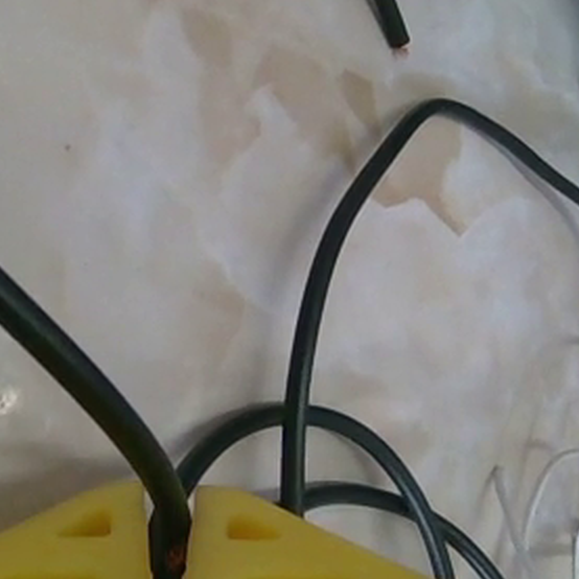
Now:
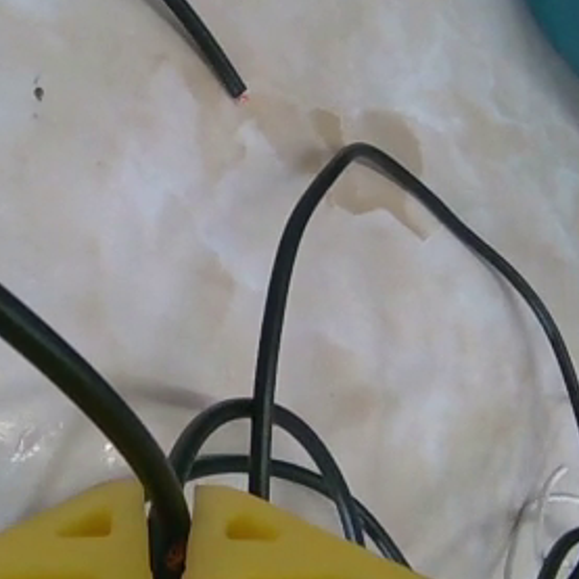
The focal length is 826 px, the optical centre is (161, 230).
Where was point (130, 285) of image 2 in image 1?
[108, 316]
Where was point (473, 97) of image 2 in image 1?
[516, 59]
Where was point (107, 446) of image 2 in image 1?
hidden
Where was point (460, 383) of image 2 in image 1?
[492, 407]
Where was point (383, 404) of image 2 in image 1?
[411, 442]
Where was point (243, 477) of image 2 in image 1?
hidden
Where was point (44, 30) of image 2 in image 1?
out of view
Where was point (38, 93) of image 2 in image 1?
out of view
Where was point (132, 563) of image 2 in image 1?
on the gripper
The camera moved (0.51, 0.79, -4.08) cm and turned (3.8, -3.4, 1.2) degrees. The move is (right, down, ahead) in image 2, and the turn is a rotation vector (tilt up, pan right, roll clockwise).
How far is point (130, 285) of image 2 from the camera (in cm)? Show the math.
Match in image 1: (108, 316)
Lens distortion: small
Corrected for the turn = (108, 316) rotated by (-3.8, 3.4, -1.2) degrees = (159, 372)
Shift in y = 372 - 285 = 87 px
Pixels from centre = 372 - 230 = 142 px
Depth = (focal length · move down - pixels from centre · move ahead) / shift = (826 · 0.79 - 142 · (-4.08)) / 87 = (652.54 - (-579.36)) / 87 = 1231.9 / 87 = 14.2 cm
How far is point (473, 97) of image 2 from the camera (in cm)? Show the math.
Match in image 1: (516, 59)
Lens distortion: small
Corrected for the turn = (516, 59) rotated by (-3.8, 3.4, -1.2) degrees = (568, 104)
Shift in x = 568 - 473 = 95 px
Pixels from centre = 568 - 161 = 407 px
Depth = (focal length · move right - pixels from centre · move ahead) / shift = (826 · 0.51 - 407 · (-4.08)) / 95 = (421.26 - (-1660.56)) / 95 = 2081.82 / 95 = 21.9 cm
